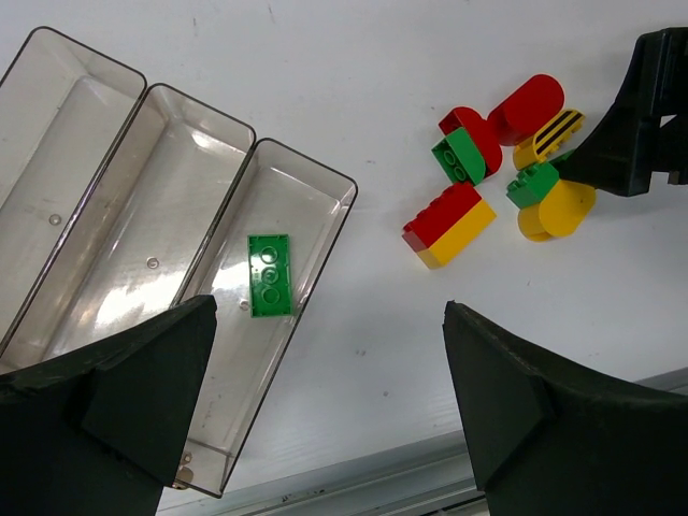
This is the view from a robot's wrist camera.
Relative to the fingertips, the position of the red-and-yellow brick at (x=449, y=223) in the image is higher.
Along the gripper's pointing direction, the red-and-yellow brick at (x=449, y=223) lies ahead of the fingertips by 0.156 meters.
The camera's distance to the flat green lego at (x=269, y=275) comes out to 0.327 meters.
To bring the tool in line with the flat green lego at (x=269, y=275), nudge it left.
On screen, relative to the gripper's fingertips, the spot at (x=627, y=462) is lower.
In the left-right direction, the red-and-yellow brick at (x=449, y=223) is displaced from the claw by 0.089 meters to the right.
